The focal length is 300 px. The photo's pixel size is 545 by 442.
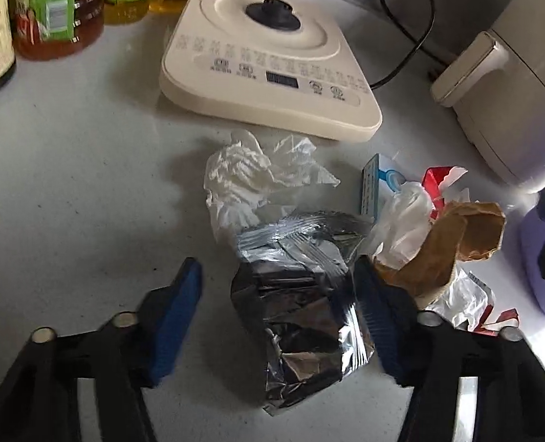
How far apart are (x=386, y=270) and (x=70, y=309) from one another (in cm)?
14.6

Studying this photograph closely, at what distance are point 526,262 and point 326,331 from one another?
0.955ft

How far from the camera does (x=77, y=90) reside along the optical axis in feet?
0.53

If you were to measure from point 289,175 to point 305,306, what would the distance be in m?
0.08

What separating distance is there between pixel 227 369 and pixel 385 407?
0.09 metres

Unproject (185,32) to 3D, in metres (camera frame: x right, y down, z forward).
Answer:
(-0.066, -0.137, 0.184)

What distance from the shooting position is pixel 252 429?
115 mm

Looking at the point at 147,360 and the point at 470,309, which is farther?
the point at 470,309

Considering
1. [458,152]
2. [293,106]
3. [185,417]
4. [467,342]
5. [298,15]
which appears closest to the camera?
[467,342]

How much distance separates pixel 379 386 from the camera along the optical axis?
143 mm

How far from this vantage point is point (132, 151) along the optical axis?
159 millimetres

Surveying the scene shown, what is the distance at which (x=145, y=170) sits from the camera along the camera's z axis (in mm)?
157

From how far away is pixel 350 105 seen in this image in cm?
20.5

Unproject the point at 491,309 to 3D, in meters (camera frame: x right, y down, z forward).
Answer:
(0.168, 0.075, 0.181)

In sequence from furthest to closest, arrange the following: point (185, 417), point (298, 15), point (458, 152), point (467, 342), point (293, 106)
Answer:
point (458, 152) > point (298, 15) > point (293, 106) > point (185, 417) > point (467, 342)

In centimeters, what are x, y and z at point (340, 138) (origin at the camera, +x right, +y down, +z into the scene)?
(4.8, -5.7, 20.1)

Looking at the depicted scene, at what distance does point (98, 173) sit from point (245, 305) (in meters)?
0.11

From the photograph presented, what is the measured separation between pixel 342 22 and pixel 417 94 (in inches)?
5.34

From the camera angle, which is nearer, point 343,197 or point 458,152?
point 343,197

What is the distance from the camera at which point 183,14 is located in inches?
7.77

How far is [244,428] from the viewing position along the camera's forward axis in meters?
0.11

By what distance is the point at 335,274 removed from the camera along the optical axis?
118 mm

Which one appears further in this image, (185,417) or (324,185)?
(324,185)
